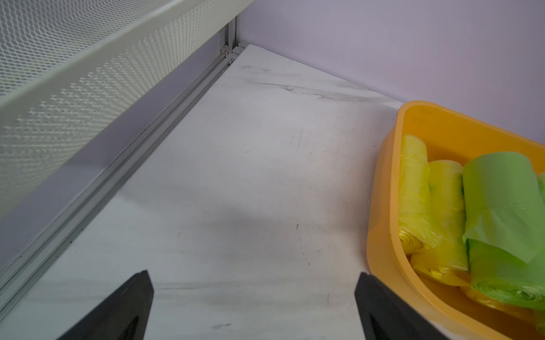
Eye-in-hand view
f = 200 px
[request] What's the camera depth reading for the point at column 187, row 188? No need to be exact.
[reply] 24 cm.
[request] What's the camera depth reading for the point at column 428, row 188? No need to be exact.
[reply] 24 cm.
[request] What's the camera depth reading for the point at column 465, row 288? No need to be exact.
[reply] 21 cm.
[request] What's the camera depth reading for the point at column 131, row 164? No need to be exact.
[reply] 25 cm.
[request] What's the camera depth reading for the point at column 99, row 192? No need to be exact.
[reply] 23 cm.
